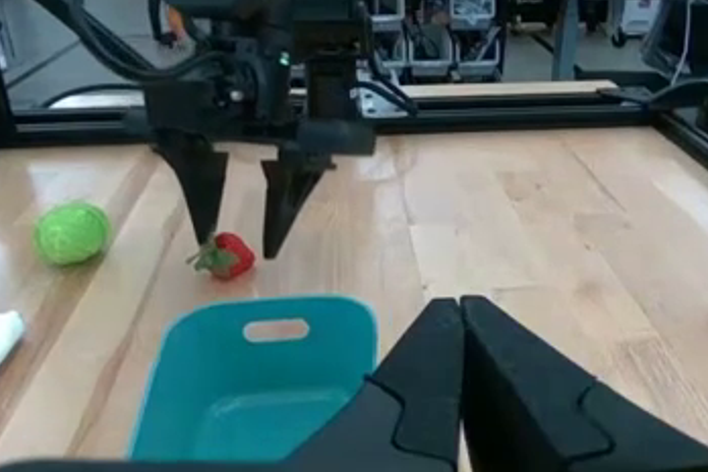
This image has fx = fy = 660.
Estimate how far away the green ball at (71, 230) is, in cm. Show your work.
Physical span ≈ 4.4 cm
Endpoints: (64, 204), (79, 261)
Span in pixels = sqrt((79 - 64)^2 + (261 - 204)^2) = 59 px
Depth = focal length * physical span / span in pixels = 660 * 4.4 / 59 = 49.2 cm
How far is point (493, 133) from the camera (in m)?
0.74
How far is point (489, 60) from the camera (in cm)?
234.9
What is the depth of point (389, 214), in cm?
56.8
